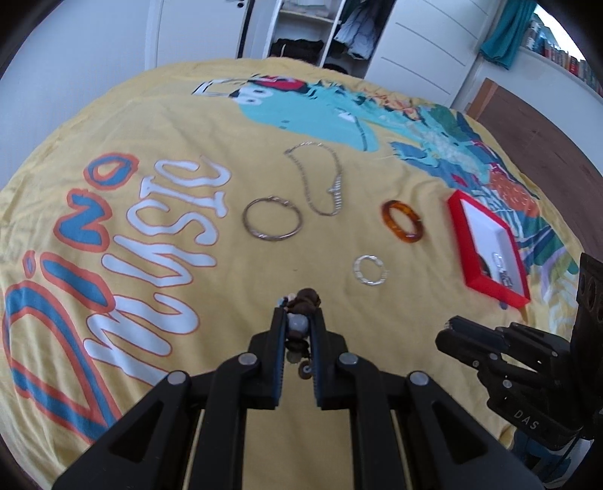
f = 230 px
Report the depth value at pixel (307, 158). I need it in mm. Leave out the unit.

345

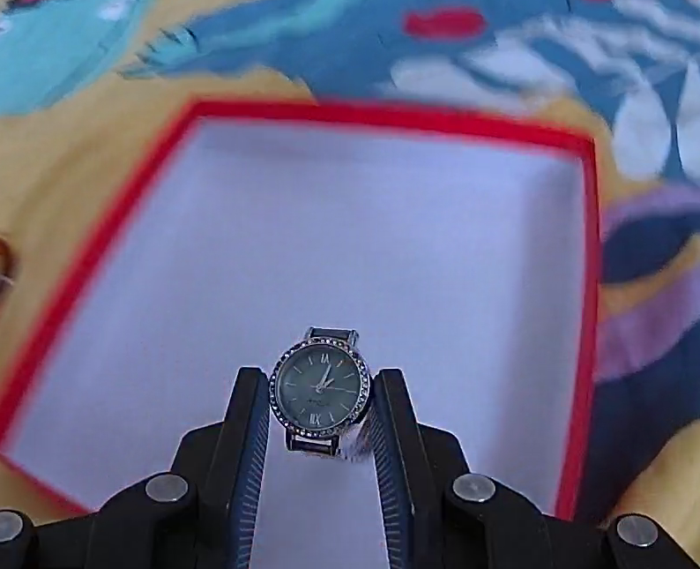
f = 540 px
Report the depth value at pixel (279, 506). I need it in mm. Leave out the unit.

185

